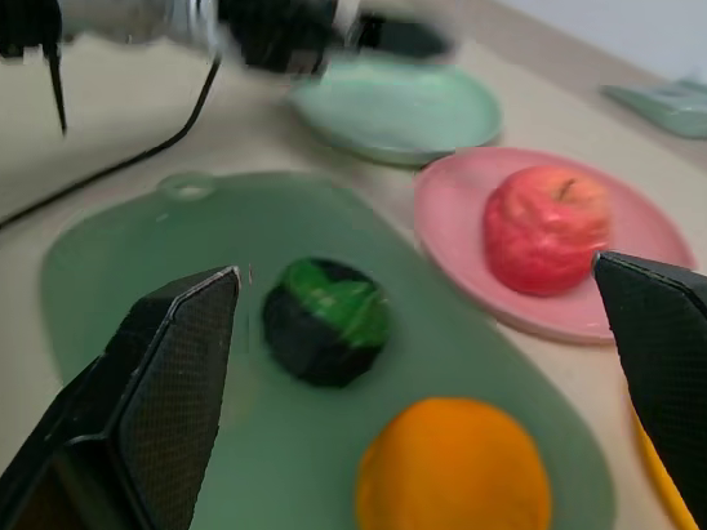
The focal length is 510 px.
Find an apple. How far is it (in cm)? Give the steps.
Position in the image: (546, 226)
Endpoints: (546, 165), (546, 297)
Span in the image = 297 - 165 = 132 px
Physical span ≈ 8.1 cm
Distance from the camera = focal length × physical span / span in the image = 510 × 8.1 / 132 = 31.3 cm
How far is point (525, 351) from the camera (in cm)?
28.7
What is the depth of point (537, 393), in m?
0.27
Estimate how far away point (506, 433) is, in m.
0.19
